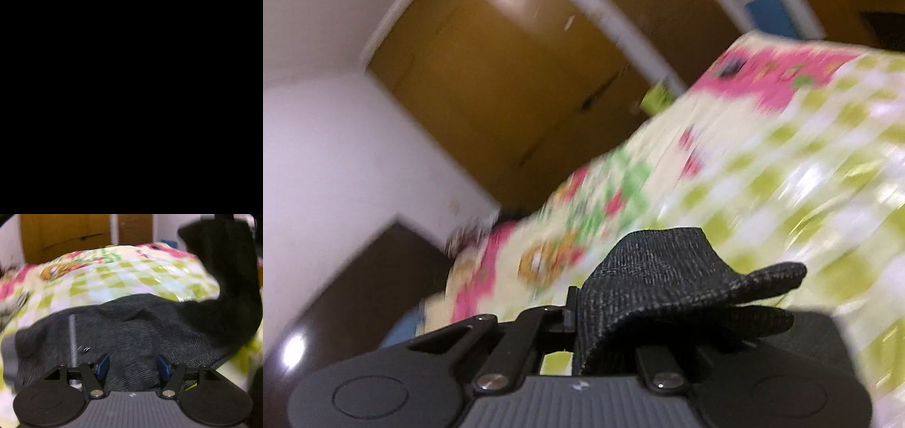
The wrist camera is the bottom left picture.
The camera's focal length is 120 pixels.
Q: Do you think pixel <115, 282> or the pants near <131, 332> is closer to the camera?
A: pants near <131, 332>
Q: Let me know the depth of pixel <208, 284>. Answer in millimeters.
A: 347
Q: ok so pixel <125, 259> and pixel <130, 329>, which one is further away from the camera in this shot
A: pixel <125, 259>
